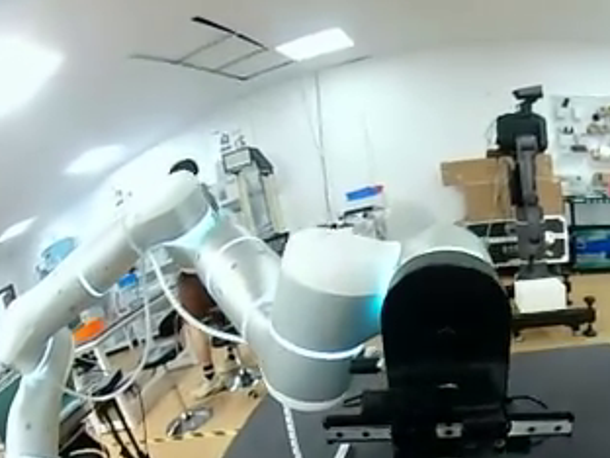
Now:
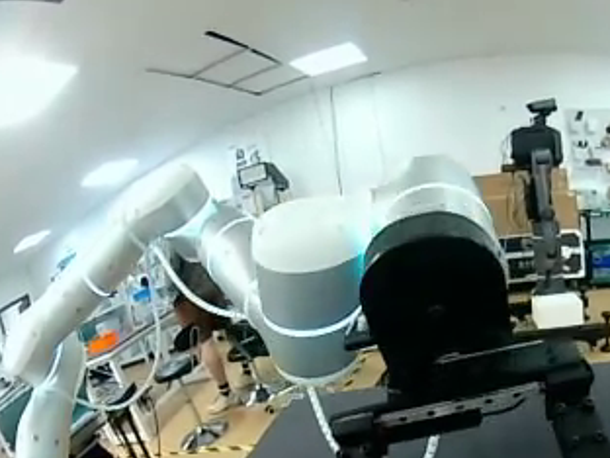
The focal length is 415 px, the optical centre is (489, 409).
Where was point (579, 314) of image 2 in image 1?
[562, 298]
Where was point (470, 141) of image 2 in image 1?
[455, 127]
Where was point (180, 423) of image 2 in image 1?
[166, 409]
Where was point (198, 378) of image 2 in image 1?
[183, 364]
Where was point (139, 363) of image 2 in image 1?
[124, 349]
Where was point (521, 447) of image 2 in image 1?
hidden
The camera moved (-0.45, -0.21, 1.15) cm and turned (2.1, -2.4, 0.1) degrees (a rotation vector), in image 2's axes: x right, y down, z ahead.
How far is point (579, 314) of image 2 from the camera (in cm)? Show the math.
Match in image 1: (562, 298)
Lens distortion: small
Corrected for the turn = (562, 298) rotated by (-2.1, 2.4, -0.1) degrees = (579, 313)
Parallax in y = 313 − 314 = -1 px, too small to triangulate
Depth ≈ 213.0 cm
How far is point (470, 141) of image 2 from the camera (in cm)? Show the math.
Match in image 1: (455, 127)
Lens distortion: too large to triangulate
Depth ≈ 340.4 cm
